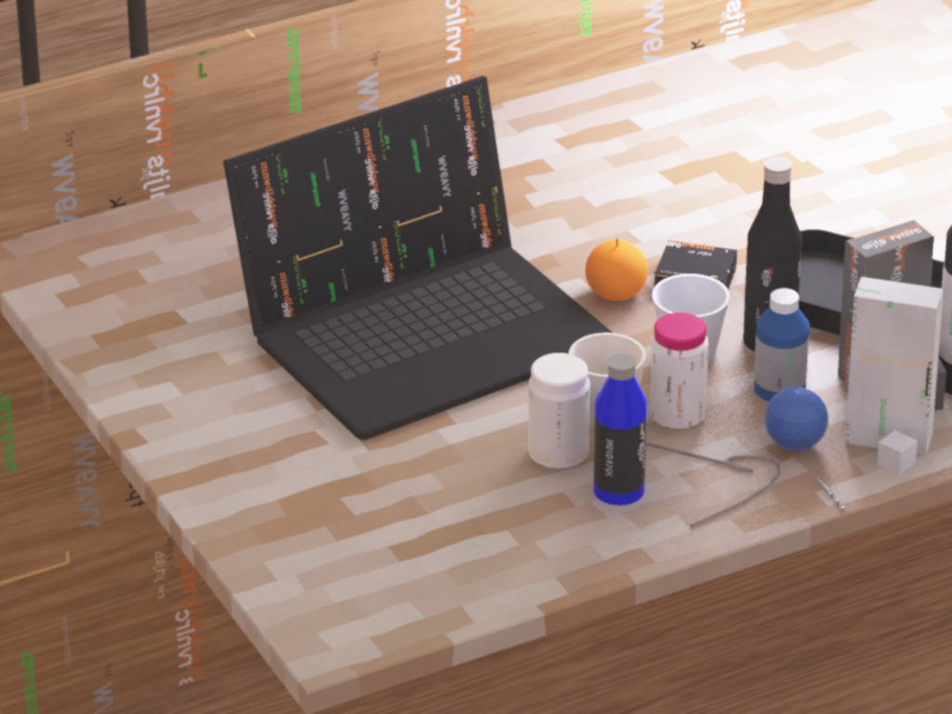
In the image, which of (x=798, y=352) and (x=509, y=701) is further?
(x=509, y=701)

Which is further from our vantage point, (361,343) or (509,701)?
(509,701)

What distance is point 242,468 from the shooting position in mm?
4173

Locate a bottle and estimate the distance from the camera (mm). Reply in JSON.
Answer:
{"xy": [771, 247], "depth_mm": 4265}

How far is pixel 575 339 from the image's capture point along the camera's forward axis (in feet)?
14.266

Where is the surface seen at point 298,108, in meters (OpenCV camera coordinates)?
(-0.210, -0.296, 4.650)

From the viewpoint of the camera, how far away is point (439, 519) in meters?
4.097

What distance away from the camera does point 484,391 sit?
4.274 meters

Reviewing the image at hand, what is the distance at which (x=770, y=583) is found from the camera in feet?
17.075

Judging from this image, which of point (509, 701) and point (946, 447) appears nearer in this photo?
point (946, 447)

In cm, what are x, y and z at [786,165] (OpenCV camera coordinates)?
(33.6, -20.8, 423.4)

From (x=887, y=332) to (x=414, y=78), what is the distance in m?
0.843

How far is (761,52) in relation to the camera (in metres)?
4.892

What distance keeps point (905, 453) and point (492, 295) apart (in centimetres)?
54.4

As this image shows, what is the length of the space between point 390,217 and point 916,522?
3.949 ft

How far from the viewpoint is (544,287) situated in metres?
4.435

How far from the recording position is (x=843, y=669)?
5.055 meters

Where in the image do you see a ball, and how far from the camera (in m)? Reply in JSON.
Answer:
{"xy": [796, 418], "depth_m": 4.150}

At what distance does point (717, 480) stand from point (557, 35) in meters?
0.833
